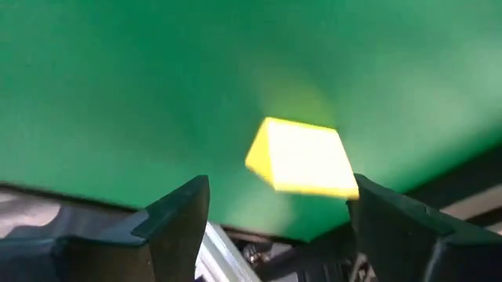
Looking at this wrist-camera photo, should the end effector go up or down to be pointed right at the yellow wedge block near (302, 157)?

Up.

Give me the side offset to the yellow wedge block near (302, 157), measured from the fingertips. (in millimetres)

7 mm to the right.

